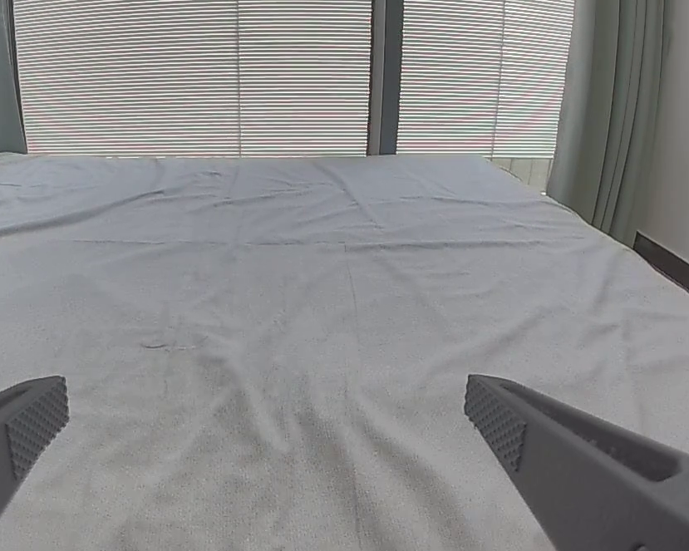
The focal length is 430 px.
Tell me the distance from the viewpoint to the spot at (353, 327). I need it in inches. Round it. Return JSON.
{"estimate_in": 25}

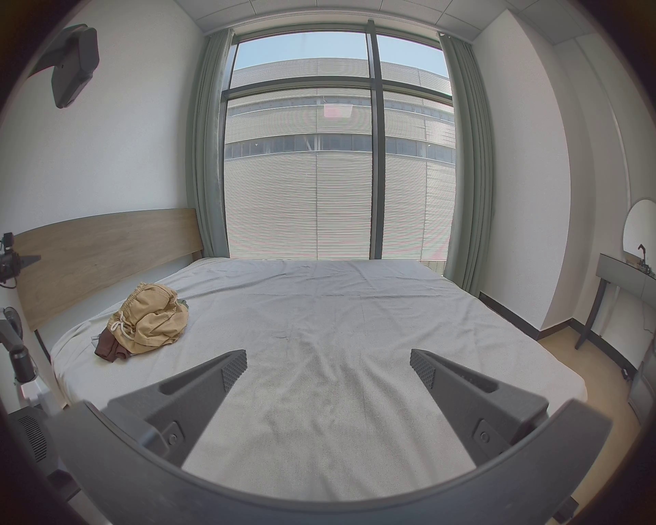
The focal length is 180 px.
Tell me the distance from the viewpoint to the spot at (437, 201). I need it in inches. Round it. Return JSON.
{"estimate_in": 55}

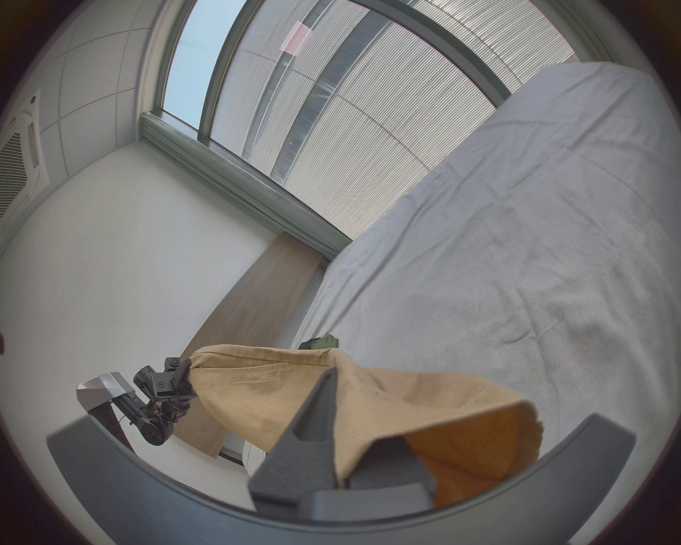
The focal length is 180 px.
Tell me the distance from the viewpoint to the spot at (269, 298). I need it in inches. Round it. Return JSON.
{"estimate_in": 44}

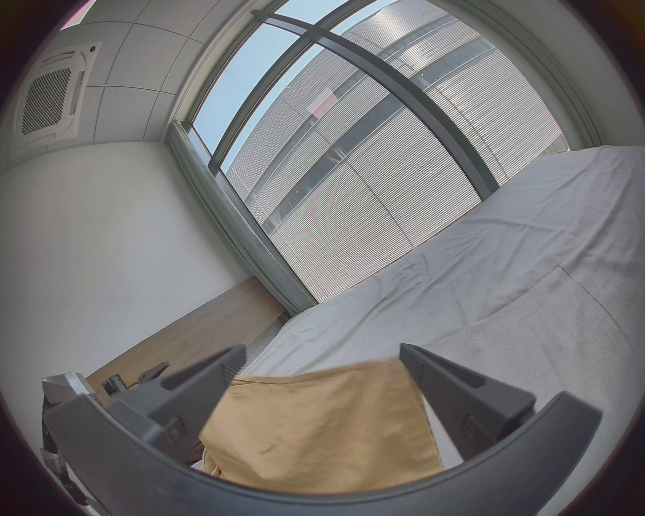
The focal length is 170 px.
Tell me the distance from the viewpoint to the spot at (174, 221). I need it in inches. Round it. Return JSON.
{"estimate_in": 46}

